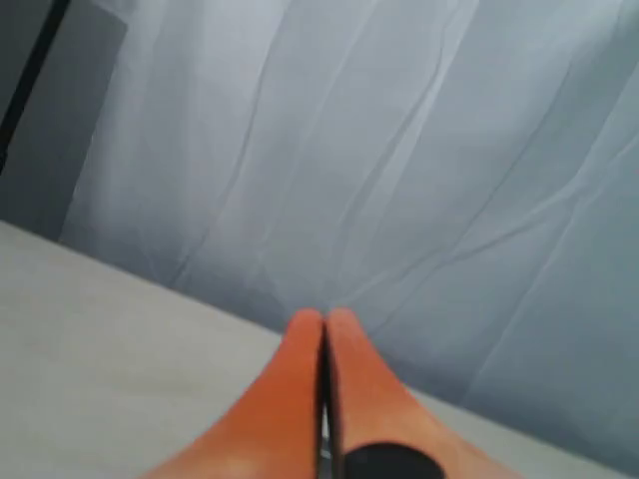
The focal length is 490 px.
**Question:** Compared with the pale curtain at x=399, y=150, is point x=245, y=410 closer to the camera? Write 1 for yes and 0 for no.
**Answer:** 1

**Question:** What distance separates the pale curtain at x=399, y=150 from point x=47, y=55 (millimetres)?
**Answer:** About 509 millimetres.

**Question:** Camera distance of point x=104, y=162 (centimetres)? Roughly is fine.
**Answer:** About 73 centimetres from the camera.

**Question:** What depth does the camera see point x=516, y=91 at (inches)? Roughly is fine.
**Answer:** 27 inches, roughly.

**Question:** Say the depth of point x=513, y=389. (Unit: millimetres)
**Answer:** The camera is 807 millimetres from point x=513, y=389.

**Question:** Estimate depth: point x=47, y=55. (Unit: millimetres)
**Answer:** Maybe 689 millimetres.

